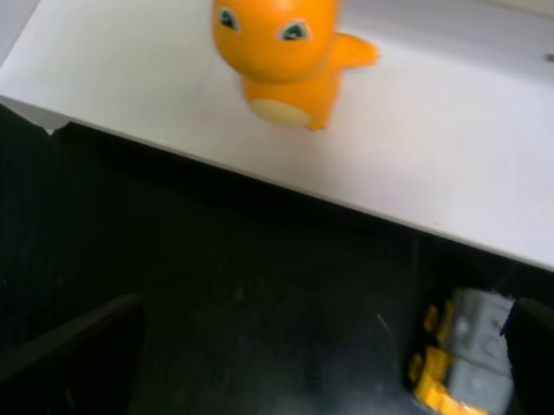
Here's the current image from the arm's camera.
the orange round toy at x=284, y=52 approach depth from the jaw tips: 12 cm.
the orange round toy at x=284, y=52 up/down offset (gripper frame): 6 cm up.
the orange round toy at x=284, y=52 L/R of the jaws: Left.
